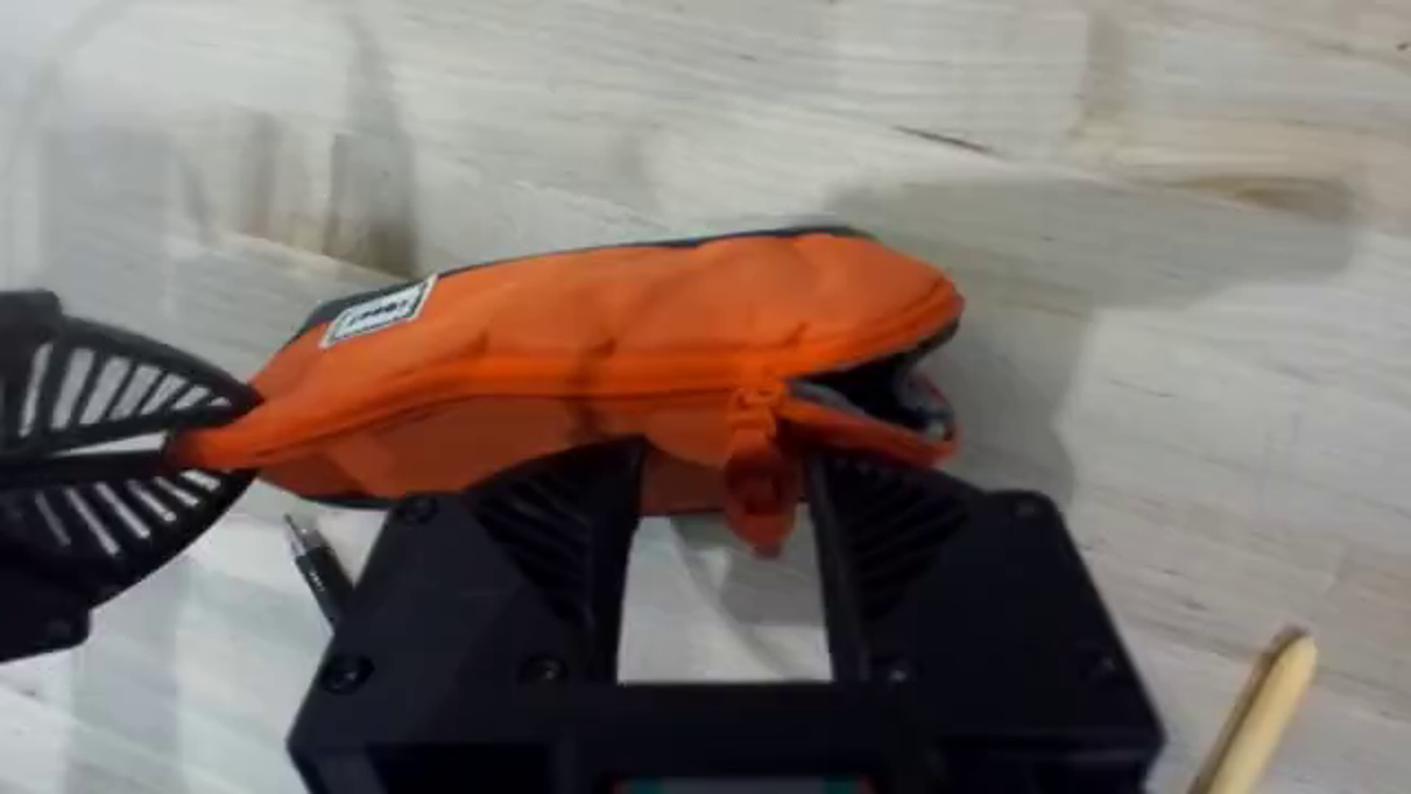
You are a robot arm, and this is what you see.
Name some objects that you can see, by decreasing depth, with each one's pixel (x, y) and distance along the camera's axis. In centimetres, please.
1. black pen: [318, 565], 31.5 cm
2. wooden stick: [1259, 717], 25.0 cm

